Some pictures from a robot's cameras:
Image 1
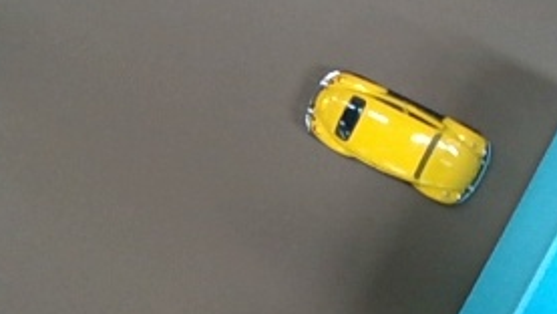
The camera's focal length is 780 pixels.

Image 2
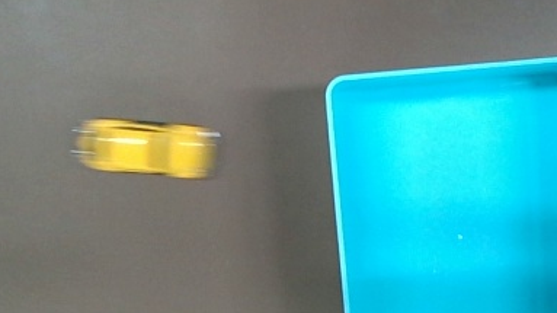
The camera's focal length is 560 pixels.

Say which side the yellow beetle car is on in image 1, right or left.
right

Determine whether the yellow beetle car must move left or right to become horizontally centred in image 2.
right

